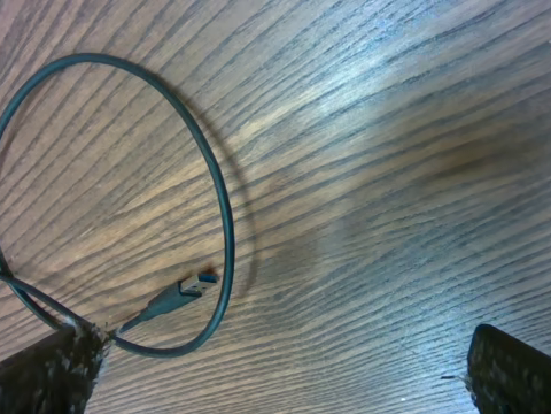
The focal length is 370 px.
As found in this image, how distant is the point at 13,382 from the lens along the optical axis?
2.60 inches

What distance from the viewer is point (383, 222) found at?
148mm

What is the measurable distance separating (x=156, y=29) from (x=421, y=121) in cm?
11.7

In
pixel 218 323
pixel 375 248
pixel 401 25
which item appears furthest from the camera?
pixel 218 323

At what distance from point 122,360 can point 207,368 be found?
6.0 cm

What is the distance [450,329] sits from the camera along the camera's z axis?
15.1 cm

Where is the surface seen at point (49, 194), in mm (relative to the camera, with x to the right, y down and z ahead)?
(-125, -7, 211)

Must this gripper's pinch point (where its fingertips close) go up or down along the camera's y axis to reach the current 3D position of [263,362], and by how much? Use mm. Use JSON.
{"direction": "down", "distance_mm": 45}

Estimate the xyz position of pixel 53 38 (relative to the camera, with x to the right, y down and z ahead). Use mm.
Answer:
(-106, -81, 181)

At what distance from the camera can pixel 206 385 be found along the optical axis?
209 millimetres

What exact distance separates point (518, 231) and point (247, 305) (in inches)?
4.77

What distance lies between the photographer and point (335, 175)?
5.91 inches

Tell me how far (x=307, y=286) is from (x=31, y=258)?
175 millimetres

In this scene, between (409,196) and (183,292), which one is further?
(183,292)

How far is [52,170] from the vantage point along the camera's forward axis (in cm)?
20.5

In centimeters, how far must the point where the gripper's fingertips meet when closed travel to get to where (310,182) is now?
7.5

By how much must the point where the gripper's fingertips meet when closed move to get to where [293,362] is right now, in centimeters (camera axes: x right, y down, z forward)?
(0.6, 4.2, 8.9)

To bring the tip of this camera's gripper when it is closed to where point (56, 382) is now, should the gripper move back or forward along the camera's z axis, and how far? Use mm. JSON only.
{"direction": "back", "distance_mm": 17}

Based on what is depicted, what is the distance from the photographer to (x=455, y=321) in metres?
0.149

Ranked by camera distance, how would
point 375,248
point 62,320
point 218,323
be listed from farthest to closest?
1. point 62,320
2. point 218,323
3. point 375,248

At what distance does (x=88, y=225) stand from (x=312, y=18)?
0.514 ft

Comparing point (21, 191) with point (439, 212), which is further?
point (21, 191)

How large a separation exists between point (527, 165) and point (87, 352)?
0.477 ft

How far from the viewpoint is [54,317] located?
0.239 metres

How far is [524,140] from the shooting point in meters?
0.123

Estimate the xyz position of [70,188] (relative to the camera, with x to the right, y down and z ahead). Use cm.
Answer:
(-11.0, -1.0, 20.4)

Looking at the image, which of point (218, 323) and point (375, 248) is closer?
point (375, 248)
